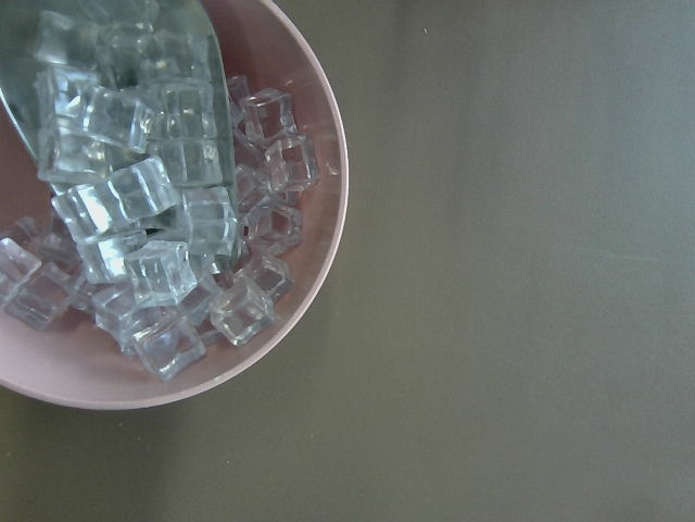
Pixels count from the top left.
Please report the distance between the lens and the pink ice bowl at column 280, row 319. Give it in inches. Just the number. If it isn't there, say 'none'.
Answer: 9.2
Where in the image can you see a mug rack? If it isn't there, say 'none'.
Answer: none
